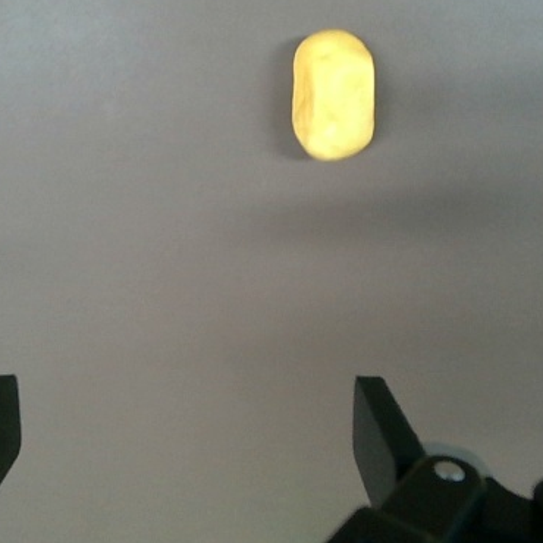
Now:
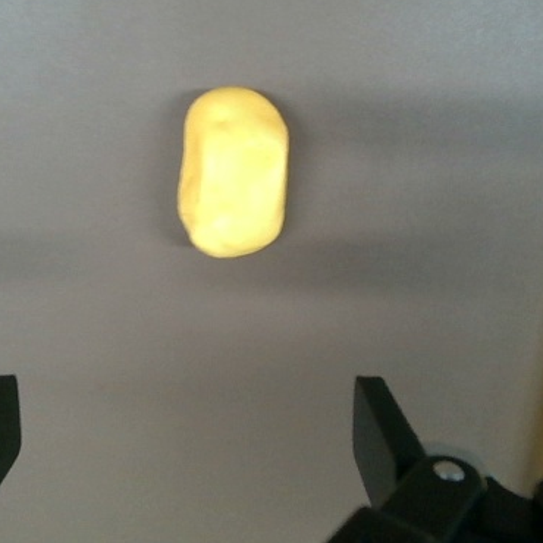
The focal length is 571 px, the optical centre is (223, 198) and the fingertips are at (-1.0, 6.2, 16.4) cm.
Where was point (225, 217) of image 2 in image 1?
[332, 126]
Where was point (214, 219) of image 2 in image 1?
[325, 128]
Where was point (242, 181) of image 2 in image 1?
[344, 97]
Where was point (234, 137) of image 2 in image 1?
[334, 65]
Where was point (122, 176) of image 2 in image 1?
[245, 110]
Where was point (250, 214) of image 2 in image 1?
[351, 121]
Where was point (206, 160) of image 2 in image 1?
[315, 84]
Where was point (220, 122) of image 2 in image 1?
[323, 55]
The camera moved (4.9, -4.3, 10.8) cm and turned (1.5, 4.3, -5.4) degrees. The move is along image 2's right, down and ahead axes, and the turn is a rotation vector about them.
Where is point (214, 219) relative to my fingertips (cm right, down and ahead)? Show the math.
Same point in image 1: (325, 128)
Lens distortion: small
With the camera's turn undone = (325, 128) rotated by (-1.5, -4.3, 5.4) degrees = (286, 152)
Shift in x = 286 − 214 = 72 px
Pixels from centre = 286 − 223 = 63 px
Depth = (focal length × move right − pixels from centre × move ahead) / shift = (571 × 4.9 − 63 × 10.8) / 72 = (2797.9 − 680.4) / 72 = 2117.5 / 72 = 29.4 cm
Right of the camera = (x − centre x) × depth / focal length = (214 − 223) × 29.4 / 571 = -0.5 cm
Down from the camera = (y − centre y) × depth / focal length = (219 − 198) × 29.4 / 571 = 1.1 cm
From the fingertips = (right, down, depth) − fingertips = (-0.5, 1.1, 29.4) − (-1.0, 6.2, 16.4) = (0.5, -5.1, 13.0) cm
Between the fingers? no
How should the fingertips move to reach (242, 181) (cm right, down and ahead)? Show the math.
Same point in image 1: (344, 97)
Lens distortion: small
With the camera's turn undone = (344, 97) rotated by (-1.5, -4.3, 5.4) degrees = (308, 123)
Shift in x = 308 − 242 = 66 px
Pixels from centre = 308 − 223 = 85 px
Depth = (focal length × move right − pixels from centre × move ahead) / shift = (571 × 4.9 − 85 × 10.8) / 66 = (2797.9 − 918) / 66 = 1879.9 / 66 = 28.5 cm
Right of the camera = (x − centre x) × depth / focal length = (242 − 223) × 28.5 / 571 = 0.9 cm
Down from the camera = (y − centre y) × depth / focal length = (181 − 198) × 28.5 / 571 = -0.8 cm
From the fingertips = (right, down, depth) − fingertips = (0.9, -0.8, 28.5) − (-1.0, 6.2, 16.4) = (1.9, -7.0, 12.1) cm
Between the fingers? no
